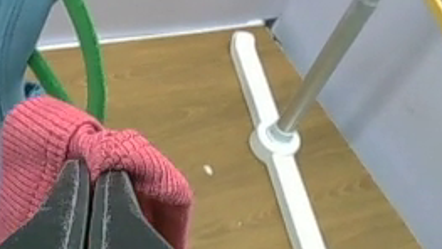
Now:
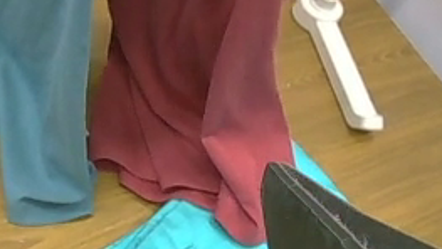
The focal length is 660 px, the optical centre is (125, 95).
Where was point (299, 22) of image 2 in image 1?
[256, 154]
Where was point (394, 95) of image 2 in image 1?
[349, 233]
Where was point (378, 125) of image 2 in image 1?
out of view
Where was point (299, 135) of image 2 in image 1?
out of view
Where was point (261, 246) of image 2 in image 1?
out of view
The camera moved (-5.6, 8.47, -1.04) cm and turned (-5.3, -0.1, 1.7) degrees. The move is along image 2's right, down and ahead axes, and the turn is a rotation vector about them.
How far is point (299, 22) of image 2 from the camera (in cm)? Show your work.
Match in image 1: (256, 154)
Lens distortion: small
With the camera's turn undone = (256, 154) rotated by (5.3, 0.1, -1.7) degrees = (257, 89)
Disparity in y = 89 − 22 = 67 px
Pixels from centre = 89 − 95 = -6 px
Depth = (focal length × move down − pixels from centre × move ahead) / disparity = (660 × 8.47 − (-6) × (-1.04)) / 67 = (5590.2 − 6.24) / 67 = 5583.96 / 67 = 83.3 cm
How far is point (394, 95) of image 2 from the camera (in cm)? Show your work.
Match in image 1: (349, 233)
Lens distortion: small
With the camera's turn undone = (349, 233) rotated by (5.3, 0.1, -1.7) degrees = (350, 164)
Disparity in y = 164 − 95 = 69 px
Pixels from centre = 164 − 95 = 69 px
Depth = (focal length × move down − pixels from centre × move ahead) / disparity = (660 × 8.47 − 69 × (-1.04)) / 69 = (5590.2 − (-71.76)) / 69 = 5661.96 / 69 = 82.1 cm
